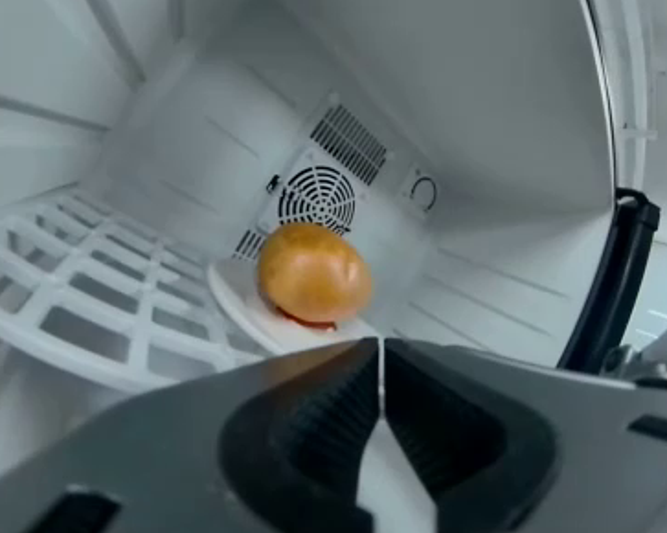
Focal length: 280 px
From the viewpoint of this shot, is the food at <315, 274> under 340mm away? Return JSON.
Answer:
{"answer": true}
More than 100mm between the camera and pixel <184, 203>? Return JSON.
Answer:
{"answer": true}
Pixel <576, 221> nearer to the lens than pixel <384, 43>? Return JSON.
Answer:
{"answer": false}
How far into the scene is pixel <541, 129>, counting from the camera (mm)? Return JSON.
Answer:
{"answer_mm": 163}
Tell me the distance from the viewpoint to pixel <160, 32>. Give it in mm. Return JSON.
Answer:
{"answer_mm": 111}
